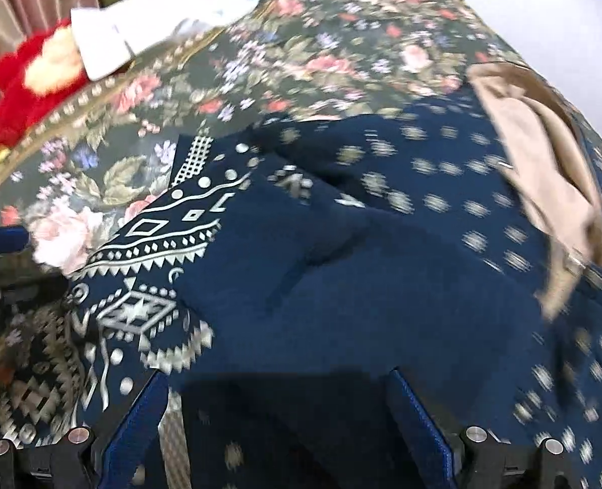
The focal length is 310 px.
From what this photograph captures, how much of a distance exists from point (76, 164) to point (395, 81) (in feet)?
1.144

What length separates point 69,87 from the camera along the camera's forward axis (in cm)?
30.2

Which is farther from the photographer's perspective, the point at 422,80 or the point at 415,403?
the point at 422,80

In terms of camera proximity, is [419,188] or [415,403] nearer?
[415,403]

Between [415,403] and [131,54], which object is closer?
[415,403]

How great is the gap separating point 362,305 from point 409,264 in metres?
0.030

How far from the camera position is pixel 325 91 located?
24.8 centimetres

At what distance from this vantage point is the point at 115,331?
0.153 metres

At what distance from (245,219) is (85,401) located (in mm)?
148

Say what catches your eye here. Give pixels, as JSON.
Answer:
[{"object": "beige-lined hood", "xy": [535, 156]}]

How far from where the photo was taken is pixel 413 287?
134 millimetres

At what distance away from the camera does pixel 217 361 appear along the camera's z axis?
143mm

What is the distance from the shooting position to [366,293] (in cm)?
13.7

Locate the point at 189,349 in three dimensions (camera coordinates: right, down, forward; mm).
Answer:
(-61, 56, 154)

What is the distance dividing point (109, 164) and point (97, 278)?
0.105 meters

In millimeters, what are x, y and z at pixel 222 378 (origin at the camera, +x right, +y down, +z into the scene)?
(-39, 66, 141)

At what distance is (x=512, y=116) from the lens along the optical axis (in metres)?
0.211

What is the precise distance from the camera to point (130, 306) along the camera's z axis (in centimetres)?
15.7
